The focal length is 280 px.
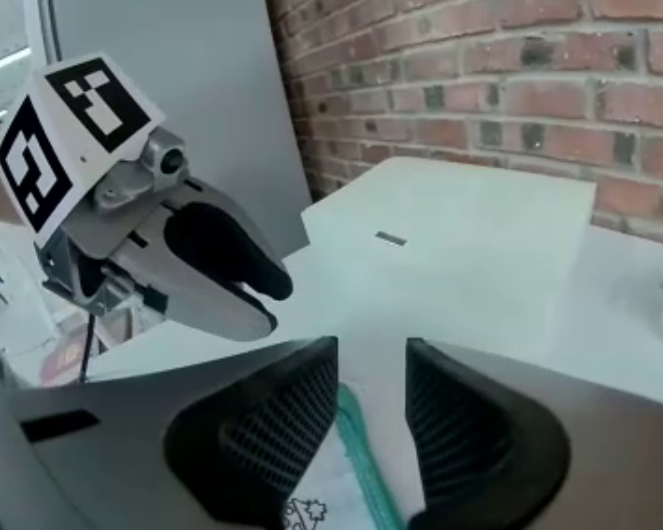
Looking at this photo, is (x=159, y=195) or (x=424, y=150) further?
(x=424, y=150)

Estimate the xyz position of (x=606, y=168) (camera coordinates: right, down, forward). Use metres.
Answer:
(0.337, -0.102, 0.236)

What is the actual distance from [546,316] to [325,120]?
27.50 inches

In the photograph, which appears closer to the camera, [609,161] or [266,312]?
[266,312]

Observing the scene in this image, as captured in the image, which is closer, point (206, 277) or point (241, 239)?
point (206, 277)

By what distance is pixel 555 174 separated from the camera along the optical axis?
296 millimetres

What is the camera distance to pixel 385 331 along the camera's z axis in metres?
0.268

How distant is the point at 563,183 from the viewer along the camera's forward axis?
0.266 metres

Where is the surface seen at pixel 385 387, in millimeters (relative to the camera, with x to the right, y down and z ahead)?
(41, 100, 223)

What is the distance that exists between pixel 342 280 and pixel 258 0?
72.2 cm

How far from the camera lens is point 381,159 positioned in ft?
1.933

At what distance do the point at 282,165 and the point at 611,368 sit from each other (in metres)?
0.769

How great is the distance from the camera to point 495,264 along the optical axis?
0.698 feet

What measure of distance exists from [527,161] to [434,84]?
0.652 feet

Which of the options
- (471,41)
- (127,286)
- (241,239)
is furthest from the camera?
(471,41)

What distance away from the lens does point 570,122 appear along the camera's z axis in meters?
0.243

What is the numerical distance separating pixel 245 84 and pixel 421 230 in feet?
2.020

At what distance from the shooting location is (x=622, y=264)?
22.2 cm

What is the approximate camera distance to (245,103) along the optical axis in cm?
62.8

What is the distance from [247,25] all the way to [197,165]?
1.235 ft

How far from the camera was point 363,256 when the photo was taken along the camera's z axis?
1.045ft

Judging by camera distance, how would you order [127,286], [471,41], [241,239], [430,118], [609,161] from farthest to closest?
[430,118] → [471,41] → [609,161] → [241,239] → [127,286]

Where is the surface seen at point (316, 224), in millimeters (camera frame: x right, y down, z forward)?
(-20, -52, 369)
